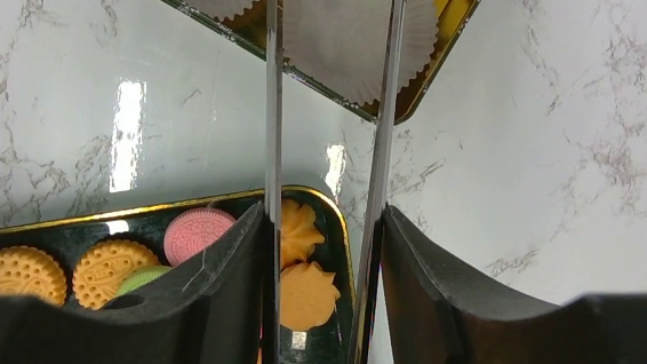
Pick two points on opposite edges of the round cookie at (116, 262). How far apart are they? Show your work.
Physical size: about 4.5 cm
Opposite edges: (75, 293), (140, 245)
Size in pixels = sqrt((140 - 75)^2 + (293 - 245)^2) = 81 px
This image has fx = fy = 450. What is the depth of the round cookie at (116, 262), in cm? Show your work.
Depth = focal length * physical size / size in pixels = 450 * 4.5 / 81 = 25.0 cm
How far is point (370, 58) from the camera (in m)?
0.226
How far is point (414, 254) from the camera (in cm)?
9.9
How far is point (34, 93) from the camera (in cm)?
24.0
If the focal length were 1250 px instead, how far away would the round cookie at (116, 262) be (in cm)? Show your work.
Depth = focal length * physical size / size in pixels = 1250 * 4.5 / 81 = 69.4 cm
